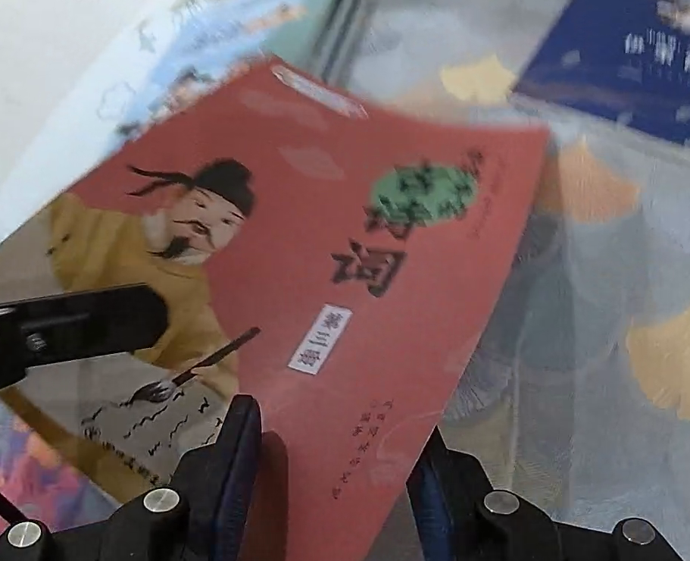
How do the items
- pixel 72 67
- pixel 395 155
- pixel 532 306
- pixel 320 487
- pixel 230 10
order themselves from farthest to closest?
pixel 72 67 → pixel 230 10 → pixel 395 155 → pixel 532 306 → pixel 320 487

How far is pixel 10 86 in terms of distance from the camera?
1.10 meters

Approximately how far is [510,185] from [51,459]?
300 mm

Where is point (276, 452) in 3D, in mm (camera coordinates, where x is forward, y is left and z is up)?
(117, 18, -45)

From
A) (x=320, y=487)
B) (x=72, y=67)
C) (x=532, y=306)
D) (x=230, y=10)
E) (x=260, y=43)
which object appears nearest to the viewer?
(x=320, y=487)

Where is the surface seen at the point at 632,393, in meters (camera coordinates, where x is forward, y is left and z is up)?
(0.143, -0.104, -0.040)

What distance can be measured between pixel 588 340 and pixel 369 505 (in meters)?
0.11

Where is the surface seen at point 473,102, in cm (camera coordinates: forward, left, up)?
(23.7, -7.1, 9.7)

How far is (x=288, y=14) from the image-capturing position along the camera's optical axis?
306 mm

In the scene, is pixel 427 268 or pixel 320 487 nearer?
pixel 320 487

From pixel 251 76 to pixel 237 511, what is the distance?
201 mm

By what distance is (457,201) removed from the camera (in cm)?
18.6

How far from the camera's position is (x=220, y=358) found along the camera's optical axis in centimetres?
14.0

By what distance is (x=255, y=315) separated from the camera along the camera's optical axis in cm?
15.0

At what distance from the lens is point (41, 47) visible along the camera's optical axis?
3.731 feet

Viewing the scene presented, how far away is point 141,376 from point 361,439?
0.228 ft

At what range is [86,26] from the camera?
4.068ft

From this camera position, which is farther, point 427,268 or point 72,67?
point 72,67

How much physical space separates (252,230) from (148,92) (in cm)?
24.6

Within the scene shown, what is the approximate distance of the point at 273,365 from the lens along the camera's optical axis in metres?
0.14

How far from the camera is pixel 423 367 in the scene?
12.6 centimetres

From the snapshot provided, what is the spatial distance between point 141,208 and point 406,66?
195mm

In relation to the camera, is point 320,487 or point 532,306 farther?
point 532,306
